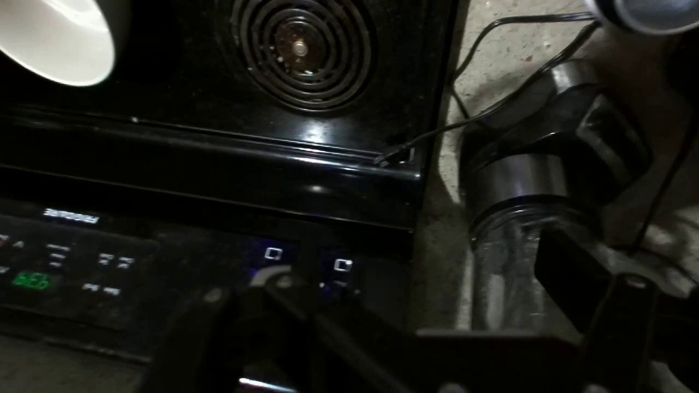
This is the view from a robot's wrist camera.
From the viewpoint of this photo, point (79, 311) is 39.9 centimetres away.
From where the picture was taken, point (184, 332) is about 9.3 centimetres away.
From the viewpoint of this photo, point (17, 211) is 45.7 centimetres away.
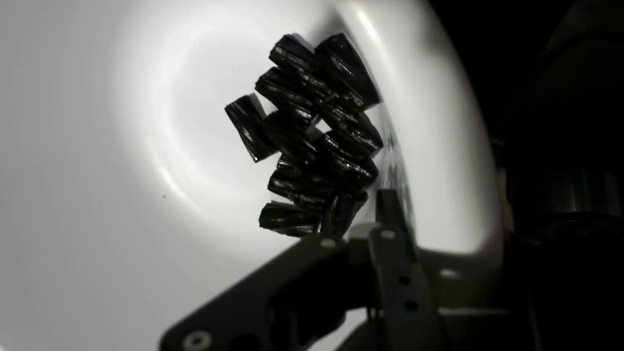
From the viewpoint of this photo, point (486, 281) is 9.8 centimetres away.
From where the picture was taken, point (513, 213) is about 49.5 centimetres away.
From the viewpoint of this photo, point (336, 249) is 11.8 centimetres away.
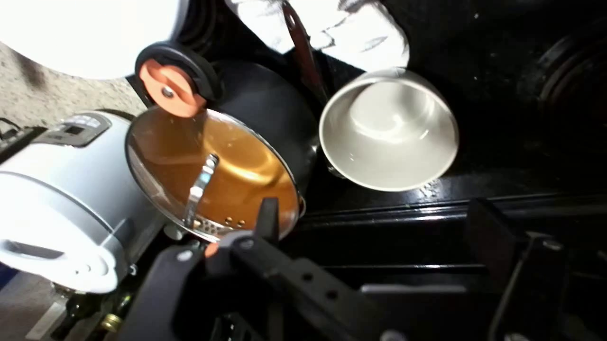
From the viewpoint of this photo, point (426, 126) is 44.4 centimetres away.
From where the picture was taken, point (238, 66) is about 44.1 centimetres away.
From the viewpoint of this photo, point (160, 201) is 48.8 centimetres away.
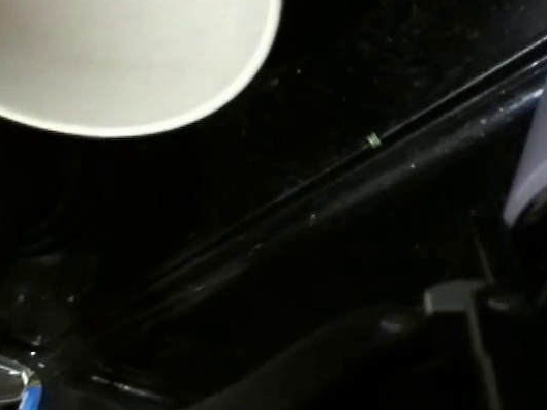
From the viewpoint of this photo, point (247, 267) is 48.1 centimetres away.
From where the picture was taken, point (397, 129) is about 39.9 centimetres away.
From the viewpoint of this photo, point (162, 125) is 30.8 centimetres away.
